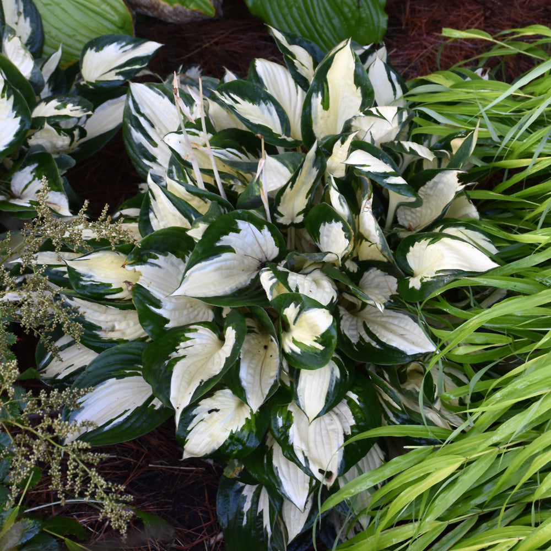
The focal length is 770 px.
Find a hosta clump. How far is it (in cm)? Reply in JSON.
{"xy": [275, 277], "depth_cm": 98.1}
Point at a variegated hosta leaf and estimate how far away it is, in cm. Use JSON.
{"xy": [230, 258], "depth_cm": 99.9}
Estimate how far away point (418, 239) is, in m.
1.03
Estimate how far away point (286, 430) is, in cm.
101.3
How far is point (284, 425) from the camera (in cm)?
101.8
